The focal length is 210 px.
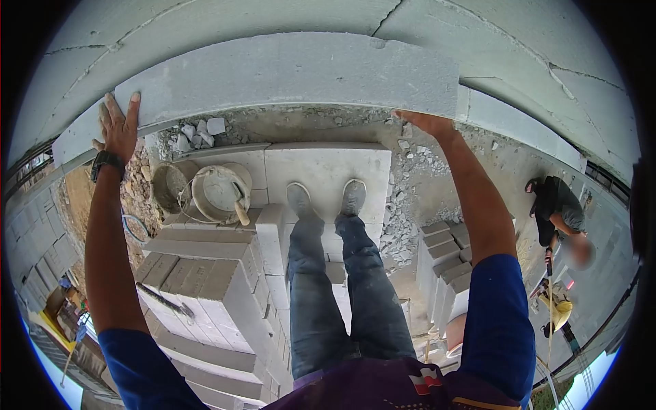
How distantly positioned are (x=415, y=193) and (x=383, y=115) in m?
0.516

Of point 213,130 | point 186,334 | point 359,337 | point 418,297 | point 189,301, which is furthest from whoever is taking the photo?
point 418,297

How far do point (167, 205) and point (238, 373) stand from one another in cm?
89.6

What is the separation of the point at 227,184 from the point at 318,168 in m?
0.428

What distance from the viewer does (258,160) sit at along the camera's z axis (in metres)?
0.938

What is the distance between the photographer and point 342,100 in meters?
0.243

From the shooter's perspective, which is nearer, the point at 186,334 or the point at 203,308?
the point at 203,308

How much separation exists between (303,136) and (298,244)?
60.5 centimetres

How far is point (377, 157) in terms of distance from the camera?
0.935 metres

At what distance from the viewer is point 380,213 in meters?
1.081

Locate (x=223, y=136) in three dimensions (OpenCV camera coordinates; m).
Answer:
(-0.605, -0.416, 1.048)

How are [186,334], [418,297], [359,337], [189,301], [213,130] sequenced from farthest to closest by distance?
1. [418,297]
2. [213,130]
3. [186,334]
4. [189,301]
5. [359,337]

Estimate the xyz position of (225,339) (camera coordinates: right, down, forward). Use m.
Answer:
(-0.426, 0.544, 0.673)

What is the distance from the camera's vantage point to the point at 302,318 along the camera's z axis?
1.813 ft

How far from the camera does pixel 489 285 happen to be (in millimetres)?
206

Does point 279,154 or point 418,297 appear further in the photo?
point 418,297

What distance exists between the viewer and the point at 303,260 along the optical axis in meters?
0.731

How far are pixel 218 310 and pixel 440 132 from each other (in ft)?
2.586

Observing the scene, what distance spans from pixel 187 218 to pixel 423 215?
139.7 centimetres

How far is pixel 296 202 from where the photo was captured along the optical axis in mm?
977

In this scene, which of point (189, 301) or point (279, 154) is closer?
point (189, 301)

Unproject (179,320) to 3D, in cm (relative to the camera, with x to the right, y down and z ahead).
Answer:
(-62.7, 46.8, 62.4)

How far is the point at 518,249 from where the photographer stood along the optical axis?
151.8 cm
